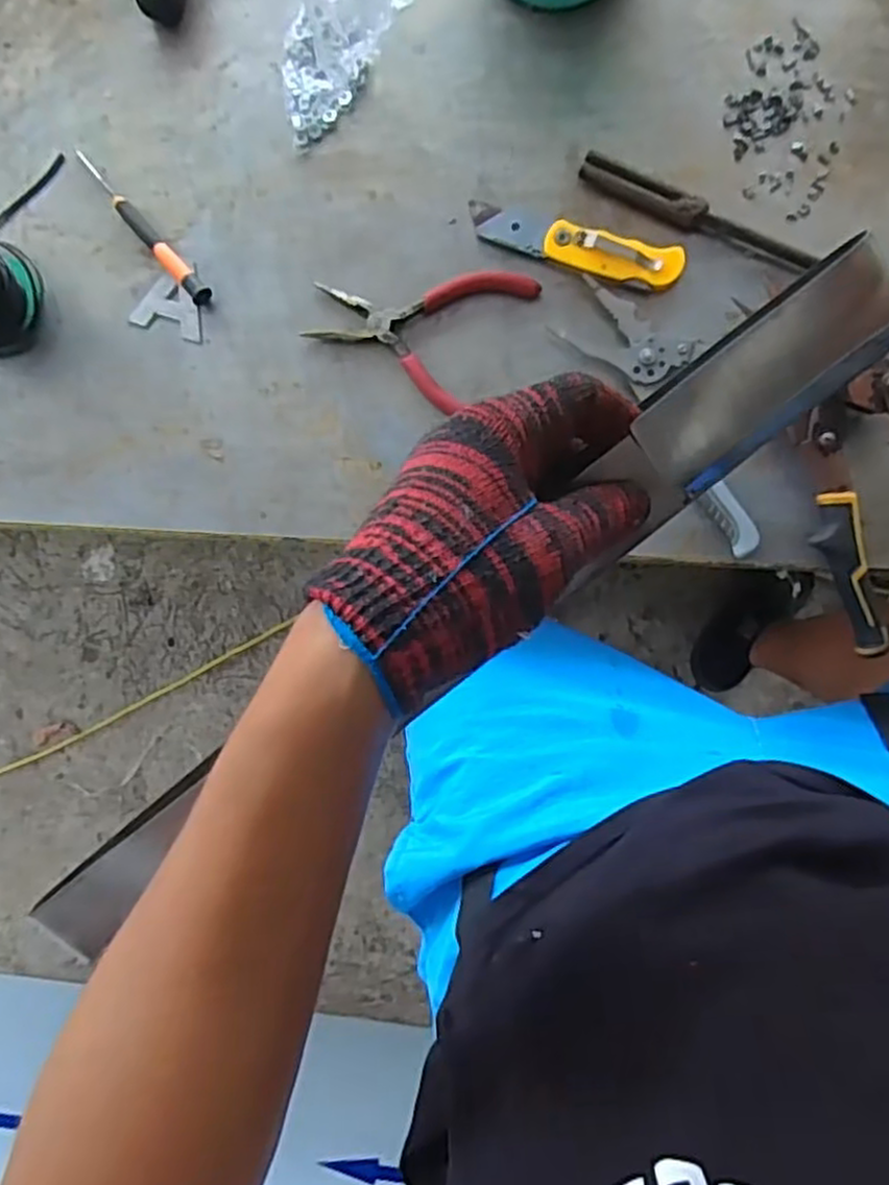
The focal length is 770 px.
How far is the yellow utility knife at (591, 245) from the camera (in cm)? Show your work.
Edge pixels: (472, 225), (683, 272)
True size across the line of sight ≈ 14.2 cm
Apparent size = √((683 - 472)² + (272 - 225)²) = 216 px
Depth = focal length × true size / apparent size = 770 × 14.2 / 216 = 50.6 cm
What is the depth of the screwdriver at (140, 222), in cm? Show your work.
Edge pixels: (76, 156), (211, 303)
True size across the line of sight ≈ 13.9 cm
Apparent size = √((211 - 76)² + (303 - 156)²) = 200 px
Depth = focal length × true size / apparent size = 770 × 13.9 / 200 = 53.5 cm
